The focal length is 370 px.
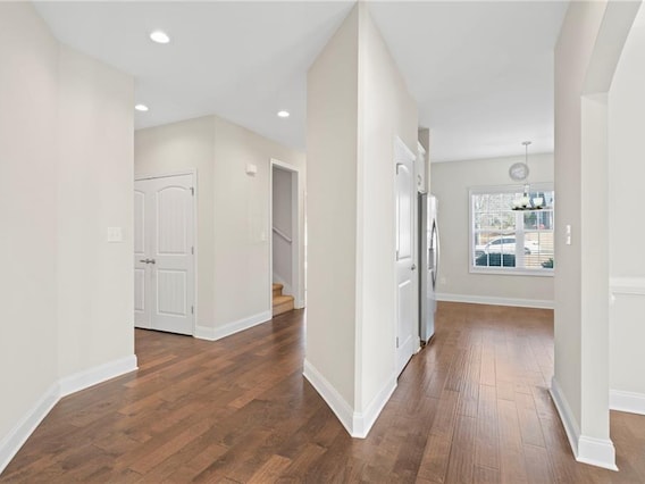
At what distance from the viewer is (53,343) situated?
2.59 meters

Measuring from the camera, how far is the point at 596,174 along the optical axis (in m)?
2.01

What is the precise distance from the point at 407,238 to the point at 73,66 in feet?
10.4

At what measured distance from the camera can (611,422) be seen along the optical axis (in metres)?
2.49

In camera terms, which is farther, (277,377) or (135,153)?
(135,153)

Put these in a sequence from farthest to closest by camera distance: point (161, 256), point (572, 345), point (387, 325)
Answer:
point (161, 256)
point (387, 325)
point (572, 345)

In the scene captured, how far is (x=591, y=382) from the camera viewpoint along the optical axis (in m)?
2.02

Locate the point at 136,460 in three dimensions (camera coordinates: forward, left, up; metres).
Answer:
(1.94, 1.00, -1.18)

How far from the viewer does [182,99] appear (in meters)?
3.80

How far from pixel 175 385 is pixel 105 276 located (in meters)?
1.09

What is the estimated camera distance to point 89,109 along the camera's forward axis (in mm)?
2900

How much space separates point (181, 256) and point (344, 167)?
2837 millimetres

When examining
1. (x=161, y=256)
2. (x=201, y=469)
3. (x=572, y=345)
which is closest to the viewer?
(x=201, y=469)

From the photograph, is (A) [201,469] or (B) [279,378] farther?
(B) [279,378]

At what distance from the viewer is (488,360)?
3.73 m

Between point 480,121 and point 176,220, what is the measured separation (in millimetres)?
4050

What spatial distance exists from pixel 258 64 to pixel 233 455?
9.41 ft

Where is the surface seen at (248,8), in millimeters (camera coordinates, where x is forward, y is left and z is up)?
(2312, 474, 1481)

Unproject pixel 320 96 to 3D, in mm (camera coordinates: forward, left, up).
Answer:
(2910, 17, 1156)

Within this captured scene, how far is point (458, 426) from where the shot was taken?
2.38m

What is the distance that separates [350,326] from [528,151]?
572cm

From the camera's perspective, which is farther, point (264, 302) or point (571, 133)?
point (264, 302)

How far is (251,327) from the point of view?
4.87 metres
